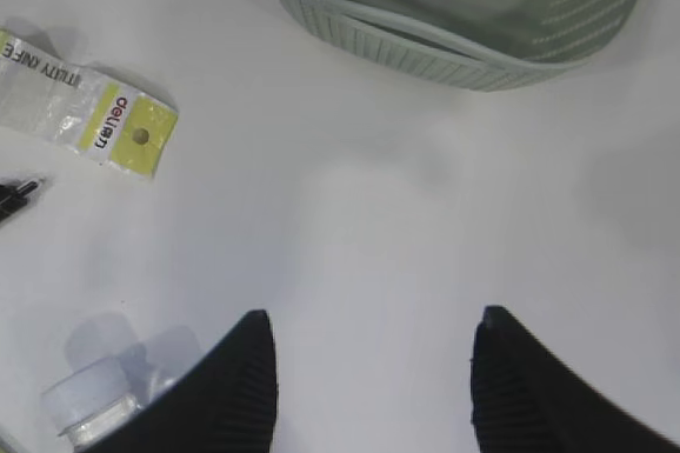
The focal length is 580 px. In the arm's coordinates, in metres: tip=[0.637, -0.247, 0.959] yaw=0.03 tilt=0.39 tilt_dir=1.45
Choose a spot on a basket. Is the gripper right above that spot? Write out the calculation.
Basket: pixel (470, 55)
Where the gripper would land: (343, 240)
Error right in the image ≈ 0.041 m
Error up in the image ≈ 0.073 m
Image right, in the arm's axes = (cos(yaw), sin(yaw)) = (cos(0.03), sin(0.03)) = (1.000, 0.030)
Image up, in the arm's axes = (-sin(yaw), cos(yaw)) = (-0.030, 1.000)
Move = error right × image right + error up × image up = 0.041 × (1.000, 0.030) + 0.073 × (-0.030, 1.000) = (0.039, 0.074) m
Target = tip + move = (0.637, -0.247) + (0.039, 0.074) = (0.676, -0.173) m
Length of the move = √(0.039² + 0.074²) = 0.084 m
Lined up (within 0.02 m)? 0.084 ≥ 0.02, so no
